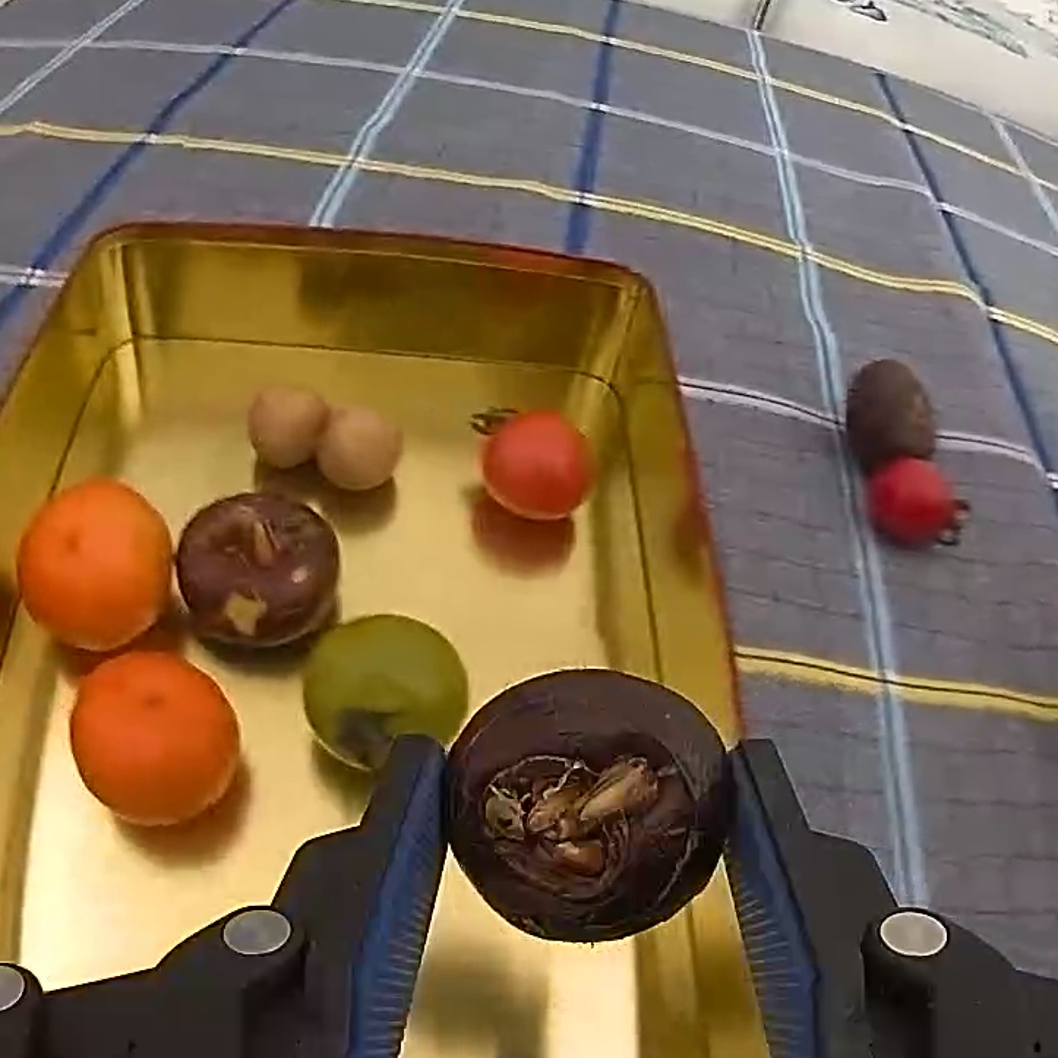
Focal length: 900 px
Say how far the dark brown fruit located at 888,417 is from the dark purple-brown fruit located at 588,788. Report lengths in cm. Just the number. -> 22.2
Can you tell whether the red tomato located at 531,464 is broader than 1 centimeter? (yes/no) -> Yes
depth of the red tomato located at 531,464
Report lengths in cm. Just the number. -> 24.8
